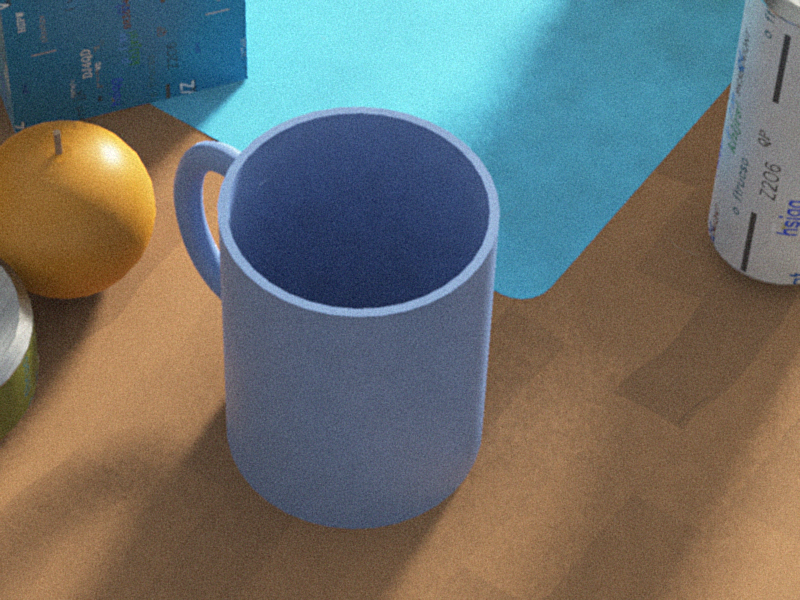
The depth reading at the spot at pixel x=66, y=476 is 898 millimetres.
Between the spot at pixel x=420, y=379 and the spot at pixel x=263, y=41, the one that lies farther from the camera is the spot at pixel x=263, y=41.
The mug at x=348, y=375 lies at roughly 824 millimetres from the camera.
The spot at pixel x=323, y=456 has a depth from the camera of 858 millimetres.
